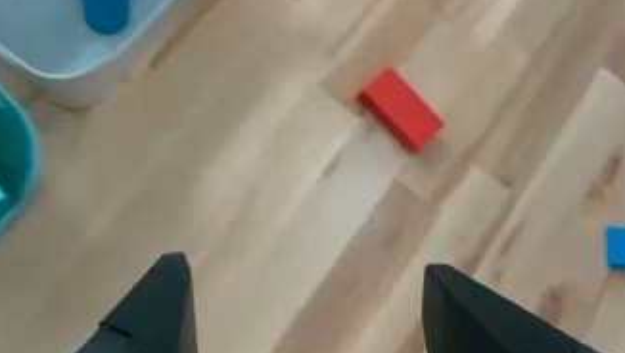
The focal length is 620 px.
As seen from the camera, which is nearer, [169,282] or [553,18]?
[169,282]

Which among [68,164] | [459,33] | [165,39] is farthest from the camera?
[459,33]

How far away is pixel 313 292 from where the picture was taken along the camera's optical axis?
0.414m

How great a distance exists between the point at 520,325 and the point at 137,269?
0.344 m

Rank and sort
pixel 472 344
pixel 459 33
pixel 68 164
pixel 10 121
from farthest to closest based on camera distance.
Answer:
pixel 459 33 > pixel 68 164 > pixel 10 121 > pixel 472 344

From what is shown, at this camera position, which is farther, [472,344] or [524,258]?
[524,258]

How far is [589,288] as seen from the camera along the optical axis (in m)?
0.461

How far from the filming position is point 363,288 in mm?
422

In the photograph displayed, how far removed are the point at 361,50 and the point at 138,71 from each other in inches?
6.32

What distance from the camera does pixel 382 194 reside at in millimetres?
440

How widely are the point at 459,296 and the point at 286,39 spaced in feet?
1.255

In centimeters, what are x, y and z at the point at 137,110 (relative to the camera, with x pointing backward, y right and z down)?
(-41.4, -11.7, -4.4)

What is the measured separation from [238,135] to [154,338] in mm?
363

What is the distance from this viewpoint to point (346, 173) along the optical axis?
438mm

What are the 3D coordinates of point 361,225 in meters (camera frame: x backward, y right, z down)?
(-0.432, 0.034, 0.034)

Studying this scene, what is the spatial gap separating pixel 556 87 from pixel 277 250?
0.261 m

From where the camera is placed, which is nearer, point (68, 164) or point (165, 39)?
point (68, 164)

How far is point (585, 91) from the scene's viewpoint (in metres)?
0.500

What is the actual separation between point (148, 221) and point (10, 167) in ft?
0.294

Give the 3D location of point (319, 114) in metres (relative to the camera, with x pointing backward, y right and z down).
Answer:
(-0.443, 0.005, -0.044)

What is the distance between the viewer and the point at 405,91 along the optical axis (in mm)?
447

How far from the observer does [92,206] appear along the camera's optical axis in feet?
1.292

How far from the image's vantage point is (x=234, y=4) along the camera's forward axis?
44.7 cm
